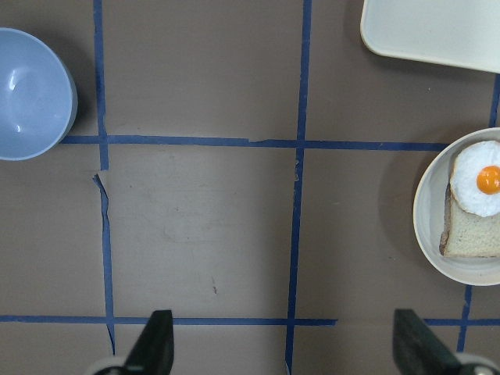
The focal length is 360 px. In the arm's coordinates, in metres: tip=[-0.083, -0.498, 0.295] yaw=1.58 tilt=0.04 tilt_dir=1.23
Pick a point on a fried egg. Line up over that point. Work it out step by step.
Fried egg: at (474, 181)
Where the gripper would land: (254, 204)
Offset right in the image: about 0.264 m
Offset up in the image: about 0.024 m
Image right, in the arm's axes = (cos(yaw), sin(yaw)) = (cos(1.58), sin(1.58)) = (-0.009, 1.000)
Image up, in the arm's axes = (-sin(yaw), cos(yaw)) = (-1.000, -0.009)
Move = offset right * image right + offset up * image up = 0.264 * (-0.009, 1.000) + 0.024 * (-1.000, -0.009) = (-0.026, 0.264) m
Goal = tip + move = (-0.083, -0.498) + (-0.026, 0.264) = (-0.109, -0.234) m
Distance to move = sqrt((-0.026)^2 + 0.264^2) = 0.265 m
Lined up before moving (within 0.02 m)? 0.265 >= 0.02, so no
